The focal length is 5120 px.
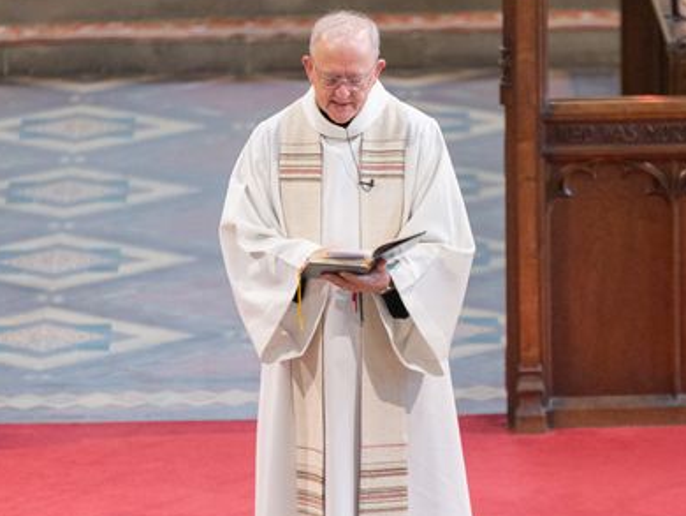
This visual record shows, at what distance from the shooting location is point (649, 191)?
62.8 ft

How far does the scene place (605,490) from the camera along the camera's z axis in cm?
1765

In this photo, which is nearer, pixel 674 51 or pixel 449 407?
pixel 449 407

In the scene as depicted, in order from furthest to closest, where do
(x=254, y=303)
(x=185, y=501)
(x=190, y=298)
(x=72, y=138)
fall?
1. (x=72, y=138)
2. (x=190, y=298)
3. (x=185, y=501)
4. (x=254, y=303)

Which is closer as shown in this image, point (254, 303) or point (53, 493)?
point (254, 303)

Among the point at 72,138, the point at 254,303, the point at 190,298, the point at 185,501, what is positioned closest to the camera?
the point at 254,303

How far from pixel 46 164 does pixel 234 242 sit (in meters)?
13.6

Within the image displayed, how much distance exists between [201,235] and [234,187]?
11.1 metres

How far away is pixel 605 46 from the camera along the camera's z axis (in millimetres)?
23622

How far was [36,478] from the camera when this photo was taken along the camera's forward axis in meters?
18.1

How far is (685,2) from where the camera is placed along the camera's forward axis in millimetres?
20309

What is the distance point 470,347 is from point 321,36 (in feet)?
27.2

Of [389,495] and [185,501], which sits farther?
[185,501]

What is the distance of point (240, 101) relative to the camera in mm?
30893

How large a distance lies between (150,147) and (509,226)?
32.0ft

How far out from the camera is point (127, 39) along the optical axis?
108ft

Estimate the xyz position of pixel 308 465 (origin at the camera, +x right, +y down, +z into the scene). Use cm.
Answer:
(-10, 58, 1434)

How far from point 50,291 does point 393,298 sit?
9644 millimetres

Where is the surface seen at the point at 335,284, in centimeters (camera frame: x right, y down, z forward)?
(-2, 7, 1398)

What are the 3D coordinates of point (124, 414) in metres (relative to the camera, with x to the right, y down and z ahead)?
(-0.86, 0.61, 20.03)

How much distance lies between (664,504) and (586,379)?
6.65 feet

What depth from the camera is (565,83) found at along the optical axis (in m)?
24.0

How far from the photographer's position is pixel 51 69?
32.5m
